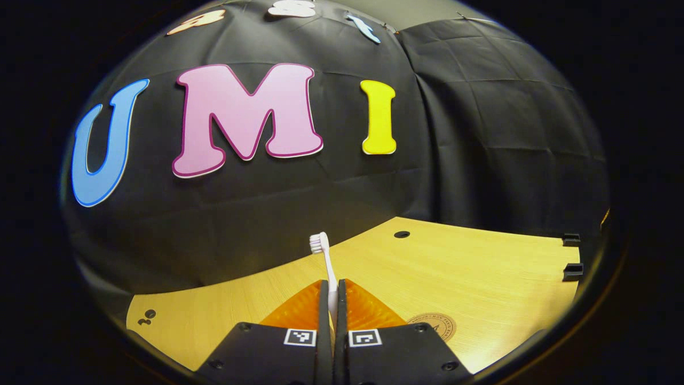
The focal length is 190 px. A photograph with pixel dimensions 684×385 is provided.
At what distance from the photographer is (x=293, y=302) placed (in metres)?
0.092

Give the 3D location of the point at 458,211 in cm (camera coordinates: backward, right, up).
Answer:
(-78.0, 58.5, -9.7)

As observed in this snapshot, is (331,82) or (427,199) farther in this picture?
(427,199)

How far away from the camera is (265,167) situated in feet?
1.263

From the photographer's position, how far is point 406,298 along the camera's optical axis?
0.263 metres

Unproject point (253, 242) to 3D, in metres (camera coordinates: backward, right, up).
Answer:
(-0.390, -0.214, -0.134)

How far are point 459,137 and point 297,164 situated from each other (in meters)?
0.763

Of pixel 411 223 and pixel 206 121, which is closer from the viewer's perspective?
pixel 206 121

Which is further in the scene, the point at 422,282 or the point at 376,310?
the point at 422,282

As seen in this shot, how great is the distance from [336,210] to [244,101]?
403 millimetres

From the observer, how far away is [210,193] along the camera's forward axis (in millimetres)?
316

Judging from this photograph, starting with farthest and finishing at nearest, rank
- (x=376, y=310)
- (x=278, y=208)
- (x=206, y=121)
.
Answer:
(x=278, y=208) > (x=206, y=121) > (x=376, y=310)

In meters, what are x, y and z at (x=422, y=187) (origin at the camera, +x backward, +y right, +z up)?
(-0.765, 0.358, 0.028)

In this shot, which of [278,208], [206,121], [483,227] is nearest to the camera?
[206,121]

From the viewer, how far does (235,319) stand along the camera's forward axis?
0.223 m

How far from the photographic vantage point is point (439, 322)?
0.182m

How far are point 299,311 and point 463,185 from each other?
36.01 inches

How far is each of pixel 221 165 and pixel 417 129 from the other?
745mm

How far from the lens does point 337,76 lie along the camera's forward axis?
1.491ft

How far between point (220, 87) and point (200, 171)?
222mm

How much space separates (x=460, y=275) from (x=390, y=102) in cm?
66.3

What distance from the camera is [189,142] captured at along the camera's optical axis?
0.266m

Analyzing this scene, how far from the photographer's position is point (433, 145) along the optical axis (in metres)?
0.790
